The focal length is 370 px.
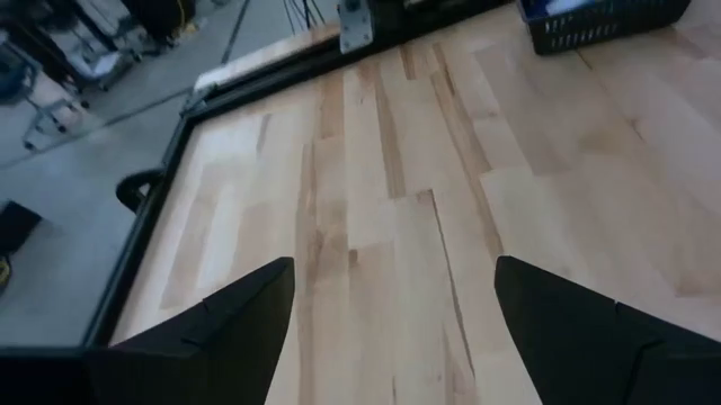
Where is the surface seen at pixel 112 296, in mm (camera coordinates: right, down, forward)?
(-280, 101, 402)

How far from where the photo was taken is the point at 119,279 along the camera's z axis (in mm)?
415

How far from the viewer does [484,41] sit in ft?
1.483

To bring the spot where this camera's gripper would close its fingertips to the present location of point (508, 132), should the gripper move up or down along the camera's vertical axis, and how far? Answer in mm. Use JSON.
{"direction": "up", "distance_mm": 91}

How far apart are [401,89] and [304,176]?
16.4 centimetres

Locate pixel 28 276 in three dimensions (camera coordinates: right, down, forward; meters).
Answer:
(-2.052, 0.431, 2.212)

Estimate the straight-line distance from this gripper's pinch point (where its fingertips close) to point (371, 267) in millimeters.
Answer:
212

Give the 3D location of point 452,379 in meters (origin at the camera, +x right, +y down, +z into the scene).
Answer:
(0.059, 0.116, 0.243)

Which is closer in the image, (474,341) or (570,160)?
(474,341)

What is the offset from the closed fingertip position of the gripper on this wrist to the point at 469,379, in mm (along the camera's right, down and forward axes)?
(59, 95, 129)

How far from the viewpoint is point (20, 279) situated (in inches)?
87.65

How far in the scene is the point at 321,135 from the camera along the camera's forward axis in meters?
0.460

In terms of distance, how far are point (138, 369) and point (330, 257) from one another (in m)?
0.300

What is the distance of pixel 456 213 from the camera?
319mm

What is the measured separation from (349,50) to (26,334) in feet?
7.804

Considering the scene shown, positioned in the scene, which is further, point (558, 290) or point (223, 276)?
point (223, 276)

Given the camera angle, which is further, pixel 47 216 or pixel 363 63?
pixel 47 216

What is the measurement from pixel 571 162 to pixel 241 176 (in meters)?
0.371

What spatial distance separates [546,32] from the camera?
37.2cm

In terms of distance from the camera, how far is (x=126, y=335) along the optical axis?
37.6 centimetres

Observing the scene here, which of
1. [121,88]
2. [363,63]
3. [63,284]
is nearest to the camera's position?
[363,63]

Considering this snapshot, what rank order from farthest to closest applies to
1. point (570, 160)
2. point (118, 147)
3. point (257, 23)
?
point (257, 23)
point (118, 147)
point (570, 160)

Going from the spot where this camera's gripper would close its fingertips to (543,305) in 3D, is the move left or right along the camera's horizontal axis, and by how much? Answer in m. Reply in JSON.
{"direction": "right", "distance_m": 0.031}

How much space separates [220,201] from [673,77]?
1.592 ft

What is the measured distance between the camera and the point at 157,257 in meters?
0.434

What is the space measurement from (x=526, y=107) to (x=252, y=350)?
364 millimetres

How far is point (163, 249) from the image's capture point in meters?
0.439
